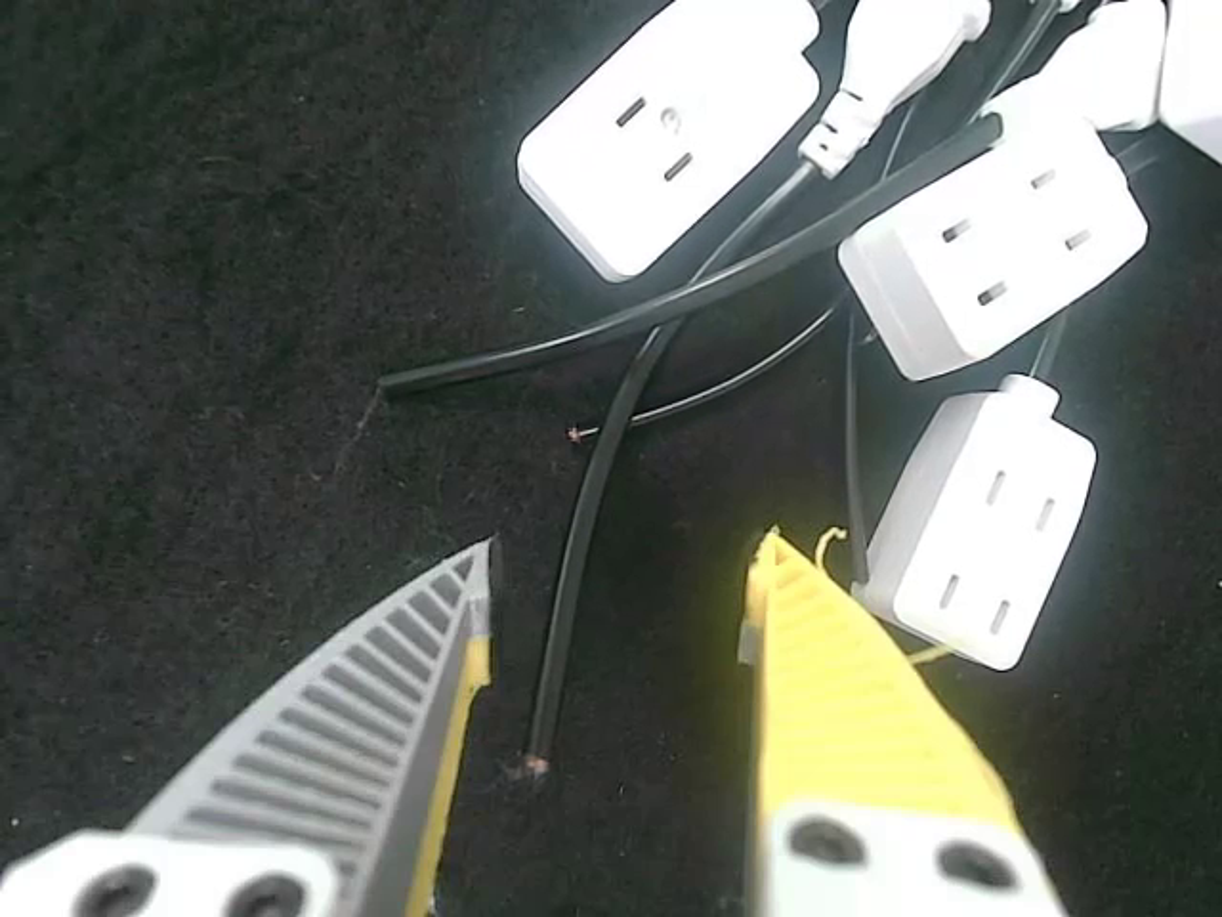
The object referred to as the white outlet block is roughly five centimetres long.
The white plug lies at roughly sixteen centimetres from the camera.
